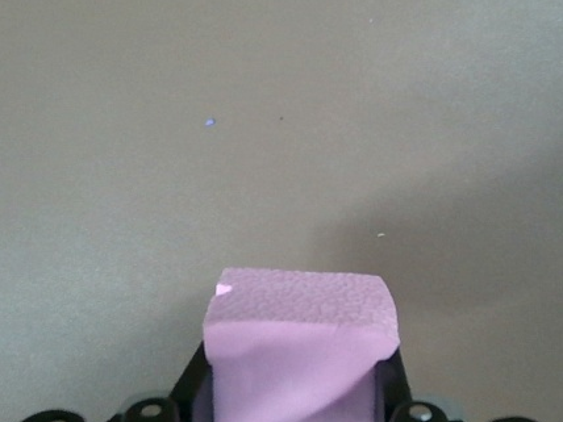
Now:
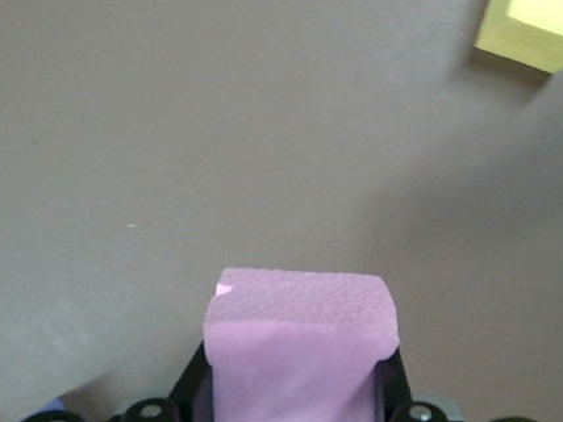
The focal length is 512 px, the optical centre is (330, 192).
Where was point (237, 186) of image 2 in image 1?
[510, 206]
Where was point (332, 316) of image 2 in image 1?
moved
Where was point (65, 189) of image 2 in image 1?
[308, 180]
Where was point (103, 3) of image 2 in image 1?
out of view
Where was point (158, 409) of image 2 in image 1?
on the gripper
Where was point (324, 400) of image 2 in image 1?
moved
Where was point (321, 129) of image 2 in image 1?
out of view
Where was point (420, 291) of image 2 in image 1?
out of view
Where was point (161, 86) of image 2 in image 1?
[440, 74]
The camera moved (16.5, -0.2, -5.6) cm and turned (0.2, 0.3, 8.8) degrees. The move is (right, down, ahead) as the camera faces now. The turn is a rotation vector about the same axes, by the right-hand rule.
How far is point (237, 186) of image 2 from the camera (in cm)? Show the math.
In image 1: (510, 206)
Lens distortion: small
Without the rotation = (510, 206) rotated by (-0.2, -0.3, -8.8) degrees = (507, 180)
Disparity in x = 507 − 237 = 270 px
Pixels from centre = 507 − 330 = 177 px
Depth = (focal length × move right − pixels from centre × move ahead) ÷ disparity = (512 × 16.5 − 177 × (-5.6)) ÷ 270 = (8448 − (-991.2)) ÷ 270 = 9439.2 ÷ 270 = 35.0 cm
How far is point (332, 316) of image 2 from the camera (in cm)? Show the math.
In image 1: it moved, so can't triangulate
Depth by eye ≈ 14.6 cm
